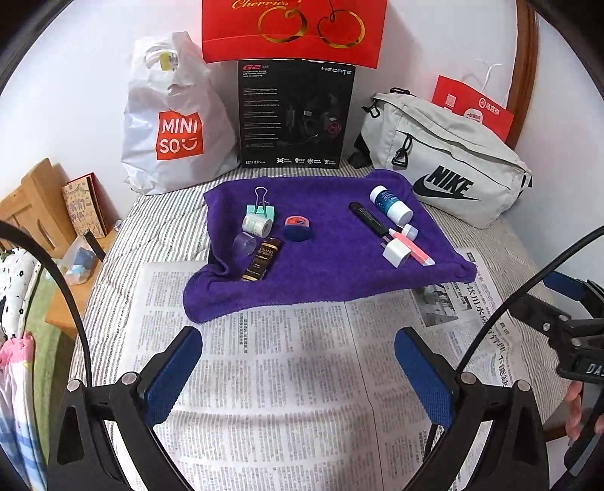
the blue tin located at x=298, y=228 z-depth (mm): 309
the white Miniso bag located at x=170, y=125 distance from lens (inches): 11.3
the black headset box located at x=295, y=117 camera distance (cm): 37.7
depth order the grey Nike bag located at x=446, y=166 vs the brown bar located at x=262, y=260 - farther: grey Nike bag
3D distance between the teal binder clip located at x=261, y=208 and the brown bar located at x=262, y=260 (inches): 3.7
